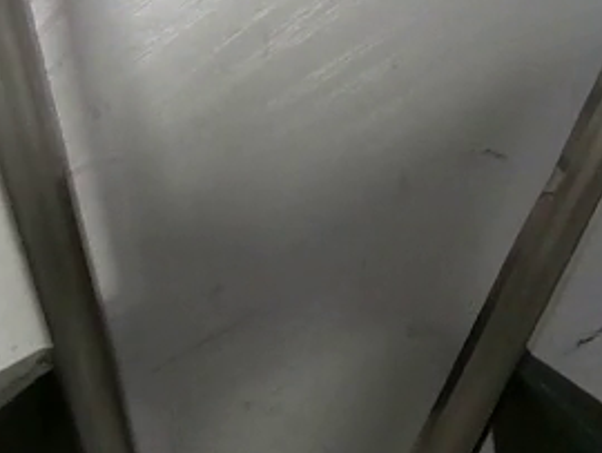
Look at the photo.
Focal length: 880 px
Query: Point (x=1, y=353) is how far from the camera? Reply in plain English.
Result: About 152 mm.
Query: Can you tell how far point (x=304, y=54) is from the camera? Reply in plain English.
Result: Its depth is about 129 mm.
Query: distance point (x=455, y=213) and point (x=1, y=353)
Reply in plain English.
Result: Straight line: 82 mm.
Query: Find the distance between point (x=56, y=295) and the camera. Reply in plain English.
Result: About 146 mm.
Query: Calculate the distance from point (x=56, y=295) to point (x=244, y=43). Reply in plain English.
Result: Approximately 53 mm.
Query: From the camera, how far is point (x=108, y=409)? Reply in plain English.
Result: Somewhere near 153 mm.
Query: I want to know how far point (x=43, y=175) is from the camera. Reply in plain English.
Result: Depth: 138 mm.
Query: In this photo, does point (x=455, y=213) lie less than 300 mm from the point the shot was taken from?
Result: yes
